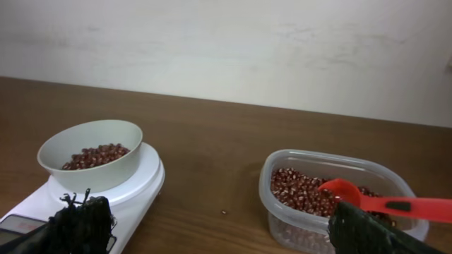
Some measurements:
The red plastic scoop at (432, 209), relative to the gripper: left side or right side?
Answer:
My answer: right.
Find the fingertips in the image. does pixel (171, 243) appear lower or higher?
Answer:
Pixel (171, 243) is lower in the image.
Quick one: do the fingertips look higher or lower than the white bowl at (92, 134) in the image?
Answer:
In the image, the fingertips appear lower than the white bowl at (92, 134).
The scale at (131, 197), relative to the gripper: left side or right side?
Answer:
My answer: left.
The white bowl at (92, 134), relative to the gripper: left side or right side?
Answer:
My answer: left.
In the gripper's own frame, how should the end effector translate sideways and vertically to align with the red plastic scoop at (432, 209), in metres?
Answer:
Shift 0.184 m to the right and 0.079 m down.
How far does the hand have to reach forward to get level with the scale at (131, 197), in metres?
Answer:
Something like 0.152 m.
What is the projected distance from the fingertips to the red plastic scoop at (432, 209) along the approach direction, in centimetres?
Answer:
About 8.2 cm along the axis.
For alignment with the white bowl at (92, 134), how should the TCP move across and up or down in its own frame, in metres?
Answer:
To line the gripper up with the white bowl at (92, 134) in its own frame, it should move 0.199 m to the left and 0.082 m down.
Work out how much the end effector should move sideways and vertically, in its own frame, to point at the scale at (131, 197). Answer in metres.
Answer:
In the gripper's own frame, pointing the fingers straight at the scale at (131, 197) calls for a shift of 0.118 m to the left and 0.130 m down.
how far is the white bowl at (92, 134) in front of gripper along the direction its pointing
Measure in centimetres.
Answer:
23.2 cm along the approach axis.
